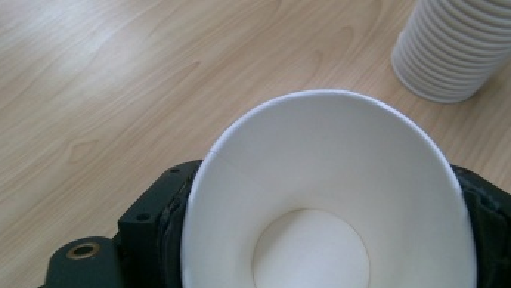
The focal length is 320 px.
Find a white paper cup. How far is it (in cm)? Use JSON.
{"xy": [328, 256], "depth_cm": 12.6}
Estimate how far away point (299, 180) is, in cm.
11.3
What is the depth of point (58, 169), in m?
0.193
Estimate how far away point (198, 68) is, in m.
0.237
